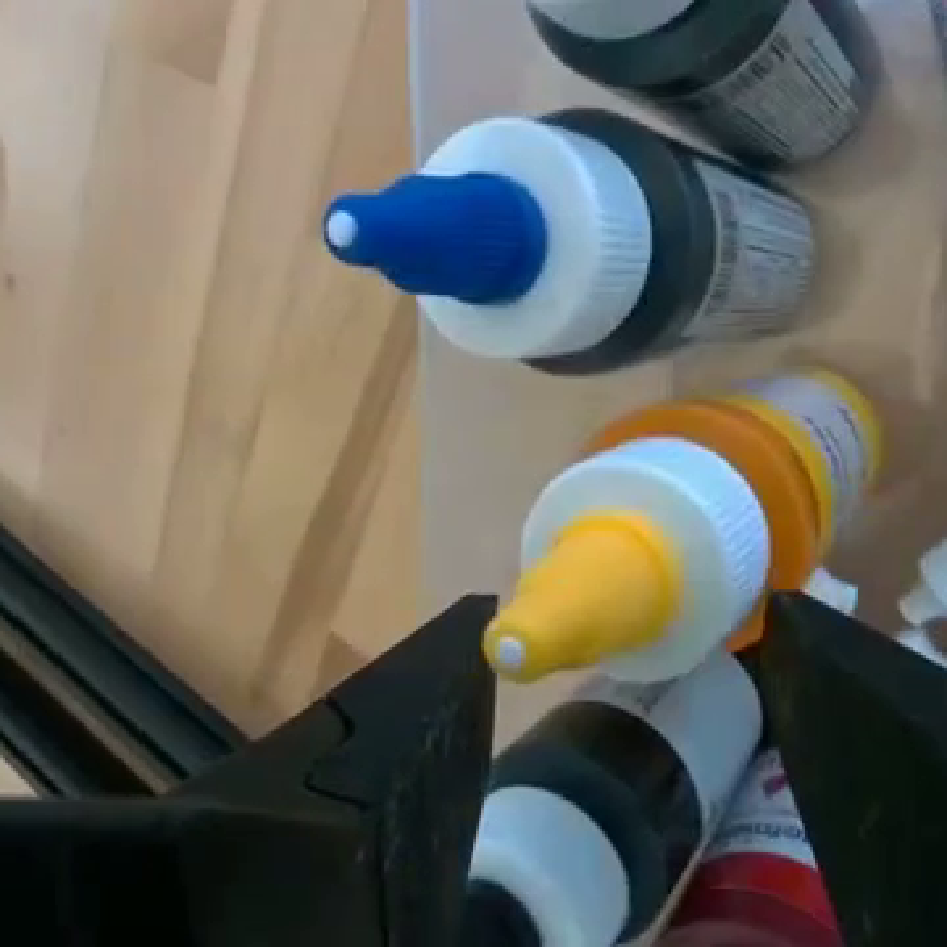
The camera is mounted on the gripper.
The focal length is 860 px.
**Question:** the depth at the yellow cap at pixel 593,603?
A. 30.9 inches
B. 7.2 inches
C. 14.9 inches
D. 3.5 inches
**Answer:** D

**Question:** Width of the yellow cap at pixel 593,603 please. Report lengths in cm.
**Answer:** 1.5 centimetres.

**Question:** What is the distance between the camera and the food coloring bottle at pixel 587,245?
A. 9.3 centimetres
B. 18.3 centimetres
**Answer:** A

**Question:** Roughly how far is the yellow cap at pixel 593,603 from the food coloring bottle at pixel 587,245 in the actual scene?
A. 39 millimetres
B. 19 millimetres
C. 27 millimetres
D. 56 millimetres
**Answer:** A

